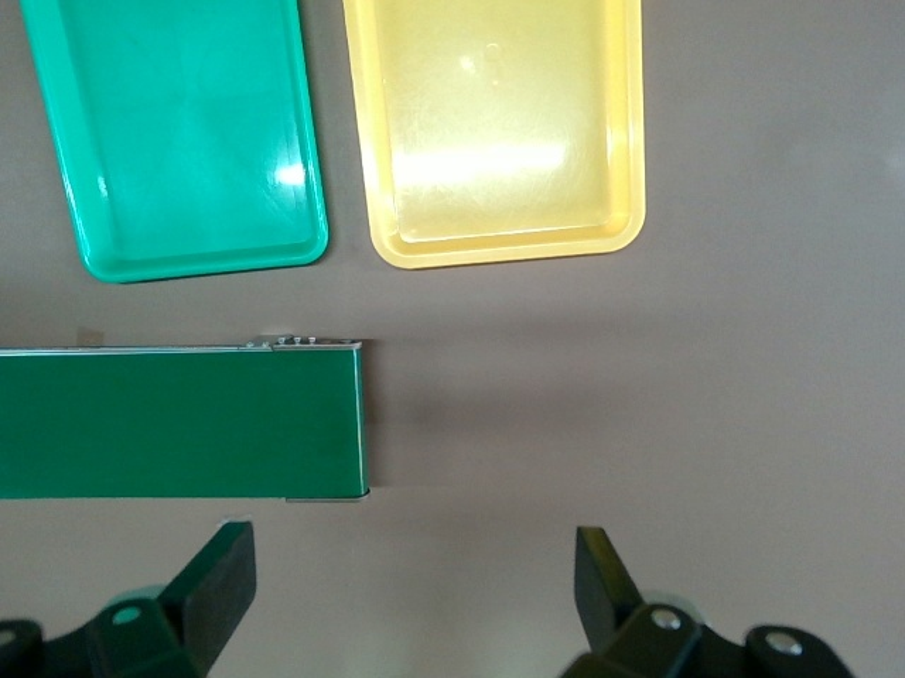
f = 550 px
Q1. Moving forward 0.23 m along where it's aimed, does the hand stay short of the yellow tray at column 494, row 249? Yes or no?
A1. Yes.

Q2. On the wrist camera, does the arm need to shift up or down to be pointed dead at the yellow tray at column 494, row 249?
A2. Up.

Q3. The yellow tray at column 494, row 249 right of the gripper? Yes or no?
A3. Yes.

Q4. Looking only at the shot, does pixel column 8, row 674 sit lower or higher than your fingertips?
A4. Lower.

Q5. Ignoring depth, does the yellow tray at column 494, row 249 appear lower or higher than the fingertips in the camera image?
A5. Higher.

